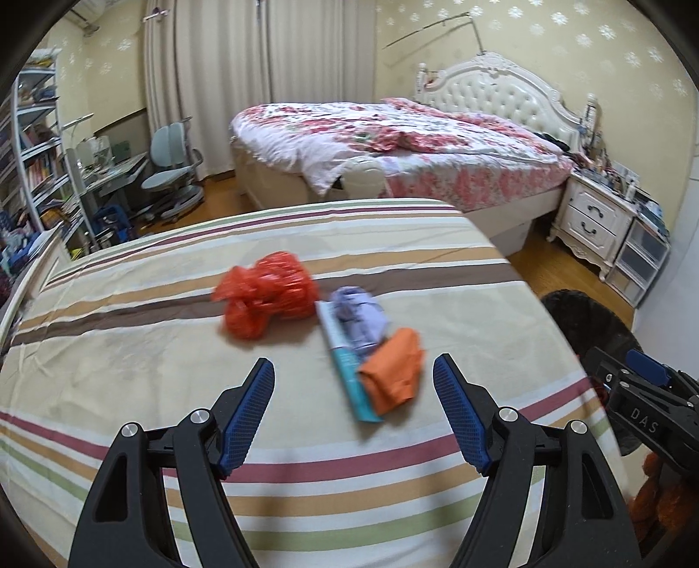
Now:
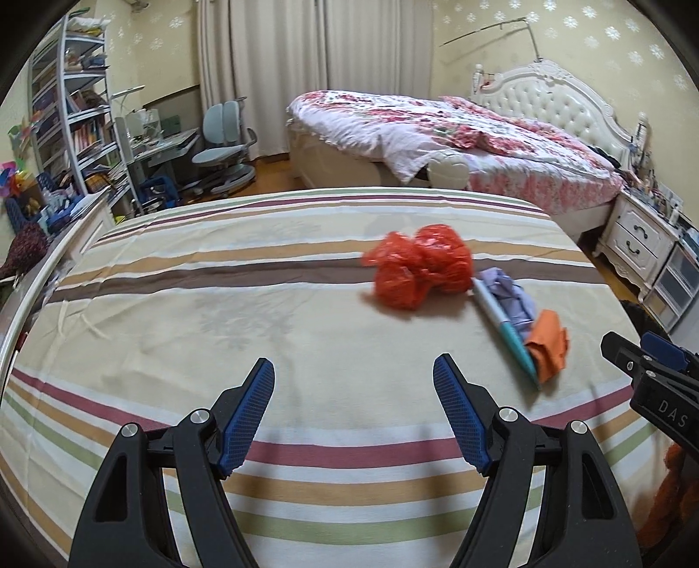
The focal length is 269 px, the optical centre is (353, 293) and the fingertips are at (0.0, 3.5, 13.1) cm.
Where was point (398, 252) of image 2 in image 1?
[234, 287]
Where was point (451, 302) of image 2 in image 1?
[298, 327]
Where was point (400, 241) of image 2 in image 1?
[238, 276]
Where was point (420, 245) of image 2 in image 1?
[255, 277]
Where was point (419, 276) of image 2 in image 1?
[253, 308]
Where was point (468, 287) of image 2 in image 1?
[313, 311]
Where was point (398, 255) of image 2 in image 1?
[233, 290]
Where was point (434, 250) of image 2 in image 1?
[264, 281]
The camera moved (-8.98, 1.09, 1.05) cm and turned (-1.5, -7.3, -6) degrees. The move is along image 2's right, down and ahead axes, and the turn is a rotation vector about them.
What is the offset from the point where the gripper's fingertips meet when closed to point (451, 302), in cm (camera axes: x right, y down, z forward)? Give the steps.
Match in image 1: (298, 327)
Lens distortion: small
Without the rotation = (298, 327) rotated by (1.5, 7.3, 6) degrees = (330, 315)
Disparity in x = 330 - 451 = -121 px
Pixels from centre = 330 - 353 = -23 px
Depth = (focal length * move right - pixels from centre * move ahead) / disparity = (269 * (-8.98) - (-23) * 1.05) / (-121) = (-2415.62 - (-24.15)) / (-121) = -2391.47 / (-121) = 19.8 cm
Right of the camera ≈ 7.6 cm
Down from the camera ≈ 0.6 cm
Offset = (right, down, depth) - fingertips = (7.6, 0.6, 19.8) - (0.0, 3.5, 13.1) = (7.6, -2.9, 6.7) cm
Between the fingers? no
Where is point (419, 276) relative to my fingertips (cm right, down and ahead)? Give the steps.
Match in image 1: (253, 308)
Lens distortion: small
Without the rotation = (253, 308) rotated by (1.5, 7.3, 6) degrees = (290, 292)
Disparity in x = 290 - 419 = -129 px
Pixels from centre = 290 - 353 = -63 px
Depth = (focal length * move right - pixels from centre * move ahead) / disparity = (269 * (-8.98) - (-63) * 1.05) / (-129) = (-2415.62 - (-66.15)) / (-129) = -2349.47 / (-129) = 18.2 cm
Right of the camera = (x - centre x) * depth / focal length = (419 - 353) * 18.2 / 269 = 4.5 cm
Down from the camera = (y - centre y) * depth / focal length = (276 - 293) * 18.2 / 269 = -1.2 cm
Offset = (right, down, depth) - fingertips = (4.5, -1.2, 18.2) - (0.0, 3.5, 13.1) = (4.5, -4.7, 5.1) cm
Between the fingers? no
